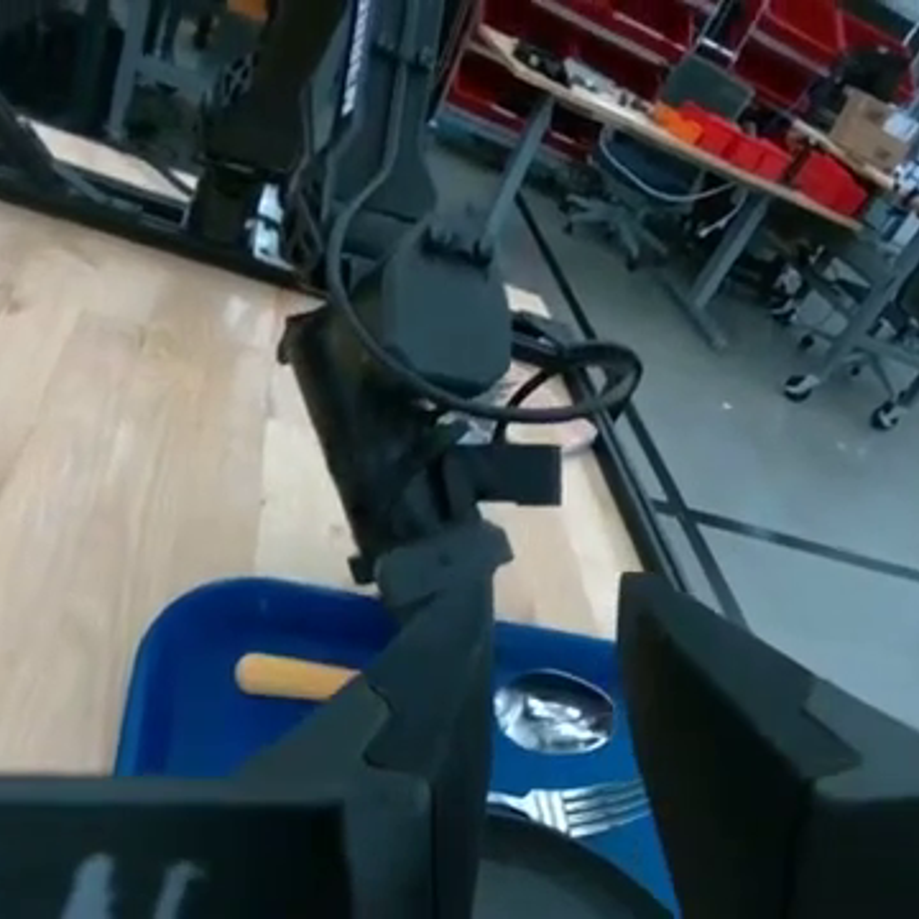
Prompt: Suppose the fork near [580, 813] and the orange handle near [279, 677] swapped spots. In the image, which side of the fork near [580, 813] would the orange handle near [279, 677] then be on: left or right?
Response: right

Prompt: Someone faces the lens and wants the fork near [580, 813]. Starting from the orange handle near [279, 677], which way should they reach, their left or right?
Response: left

